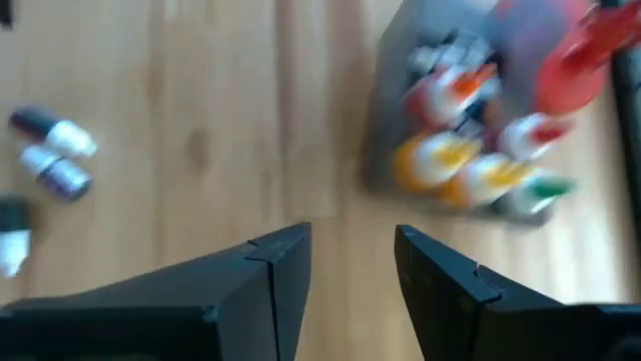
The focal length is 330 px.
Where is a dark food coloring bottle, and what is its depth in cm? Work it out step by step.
Position in the image: (65, 179)
Endpoints: (45, 186), (63, 158)
Apparent size = √((63 - 45)² + (186 - 158)²) = 33 px
Physical size ≈ 2.1 cm
Distance = focal length · physical size / apparent size = 330 · 2.1 / 33 = 21.0 cm
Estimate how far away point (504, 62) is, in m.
0.331
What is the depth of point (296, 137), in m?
0.281
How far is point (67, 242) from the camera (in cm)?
22.5
